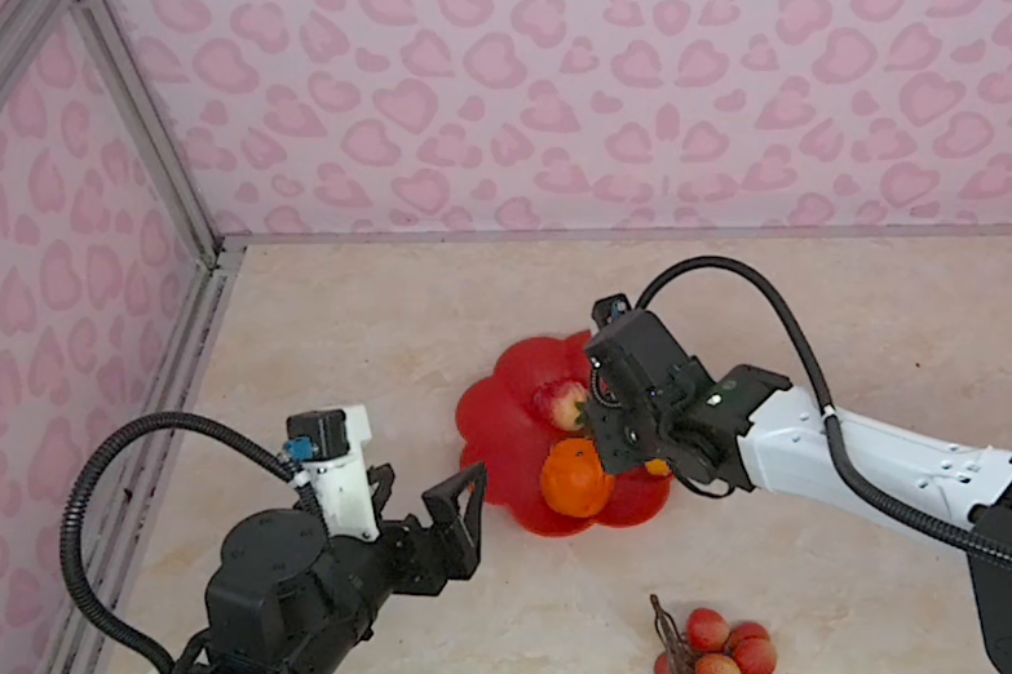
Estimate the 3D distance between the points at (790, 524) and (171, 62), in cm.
83.7
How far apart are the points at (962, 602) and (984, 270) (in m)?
0.452
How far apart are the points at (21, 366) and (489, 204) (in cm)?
54.5
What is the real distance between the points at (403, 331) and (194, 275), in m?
0.328
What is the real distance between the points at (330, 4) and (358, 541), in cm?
62.6
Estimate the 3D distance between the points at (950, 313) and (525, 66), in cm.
58.0
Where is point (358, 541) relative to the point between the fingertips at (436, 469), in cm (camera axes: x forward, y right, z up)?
-10.2, -3.3, -3.3
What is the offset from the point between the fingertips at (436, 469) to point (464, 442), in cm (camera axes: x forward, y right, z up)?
24.3, -1.7, -1.0
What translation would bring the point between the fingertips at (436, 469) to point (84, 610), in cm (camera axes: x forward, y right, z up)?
-23.8, -14.1, -3.7
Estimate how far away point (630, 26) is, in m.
1.044
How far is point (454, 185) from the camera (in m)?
1.209
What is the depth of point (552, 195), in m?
1.228
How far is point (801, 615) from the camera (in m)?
0.918
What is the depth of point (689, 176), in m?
1.208
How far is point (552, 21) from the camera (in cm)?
104.4
